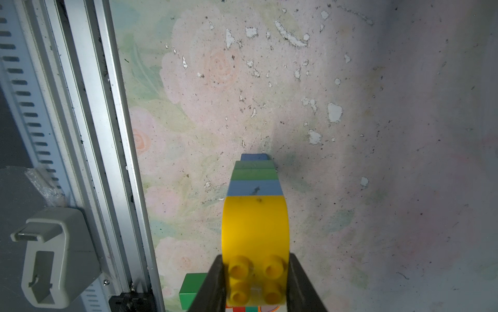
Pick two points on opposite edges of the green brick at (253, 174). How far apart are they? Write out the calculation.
Real size ≈ 3.2 cm
Edge pixels: (231, 174), (276, 174)
Size in the image = 276 - 231 = 45 px
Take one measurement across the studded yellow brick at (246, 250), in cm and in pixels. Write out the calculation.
Real size ≈ 3.1 cm
Edge pixels: (222, 251), (289, 250)
Size in the image = sqrt((289 - 222)^2 + (251 - 250)^2) = 67 px
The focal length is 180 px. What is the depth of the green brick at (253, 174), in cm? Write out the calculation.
Depth = focal length * real size / size in the image = 180 * 3.2 / 45 = 12.8 cm
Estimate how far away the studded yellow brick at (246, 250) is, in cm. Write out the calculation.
Depth = focal length * real size / size in the image = 180 * 3.1 / 67 = 8.3 cm
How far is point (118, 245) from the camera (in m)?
0.265
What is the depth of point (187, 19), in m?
0.183
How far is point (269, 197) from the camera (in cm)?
9.3
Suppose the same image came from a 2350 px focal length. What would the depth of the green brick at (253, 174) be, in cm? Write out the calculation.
Depth = focal length * real size / size in the image = 2350 * 3.2 / 45 = 167.1 cm
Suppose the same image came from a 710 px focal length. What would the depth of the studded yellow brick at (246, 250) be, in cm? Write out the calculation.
Depth = focal length * real size / size in the image = 710 * 3.1 / 67 = 32.9 cm
